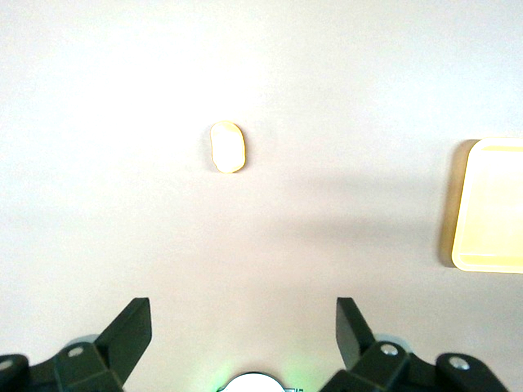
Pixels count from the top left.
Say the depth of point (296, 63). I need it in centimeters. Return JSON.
{"value_cm": 57.1}
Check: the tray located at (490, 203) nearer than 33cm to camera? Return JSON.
{"value": false}
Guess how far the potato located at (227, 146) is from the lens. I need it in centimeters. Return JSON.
{"value_cm": 55.6}
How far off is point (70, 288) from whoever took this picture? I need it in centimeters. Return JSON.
{"value_cm": 67.3}
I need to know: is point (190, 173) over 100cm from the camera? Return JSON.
{"value": false}
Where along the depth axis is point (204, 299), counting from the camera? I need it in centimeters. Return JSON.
{"value_cm": 67.0}
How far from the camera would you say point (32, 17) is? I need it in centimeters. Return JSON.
{"value_cm": 56.4}
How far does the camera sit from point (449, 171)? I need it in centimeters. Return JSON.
{"value_cm": 60.5}
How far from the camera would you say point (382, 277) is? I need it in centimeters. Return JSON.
{"value_cm": 65.0}
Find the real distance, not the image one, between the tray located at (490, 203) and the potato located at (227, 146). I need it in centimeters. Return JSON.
{"value_cm": 52.2}
